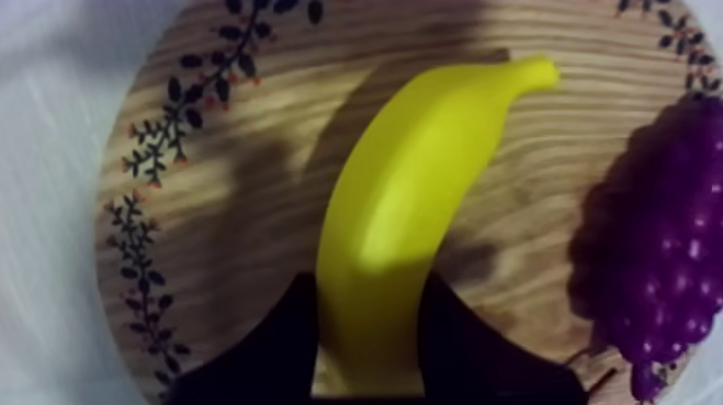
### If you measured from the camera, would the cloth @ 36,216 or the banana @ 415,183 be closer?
banana

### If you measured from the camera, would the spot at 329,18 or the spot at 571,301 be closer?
spot at 329,18

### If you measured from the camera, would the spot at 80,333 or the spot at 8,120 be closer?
spot at 8,120

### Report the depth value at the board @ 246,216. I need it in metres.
0.153

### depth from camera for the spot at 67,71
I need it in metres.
0.134

